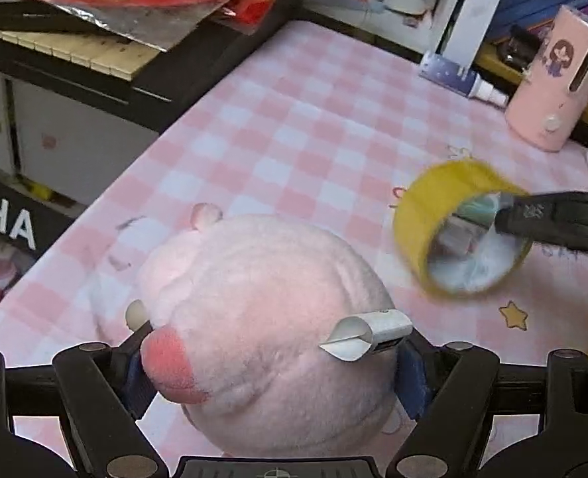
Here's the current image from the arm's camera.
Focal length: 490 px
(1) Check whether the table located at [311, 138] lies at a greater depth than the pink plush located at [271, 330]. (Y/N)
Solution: Y.
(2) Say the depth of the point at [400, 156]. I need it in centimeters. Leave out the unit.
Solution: 43.6
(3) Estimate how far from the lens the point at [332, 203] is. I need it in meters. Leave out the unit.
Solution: 0.366
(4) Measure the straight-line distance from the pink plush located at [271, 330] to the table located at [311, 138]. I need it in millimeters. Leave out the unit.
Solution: 322
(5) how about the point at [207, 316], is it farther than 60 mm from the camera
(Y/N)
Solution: Y.
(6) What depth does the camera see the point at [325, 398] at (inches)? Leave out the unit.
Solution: 4.6
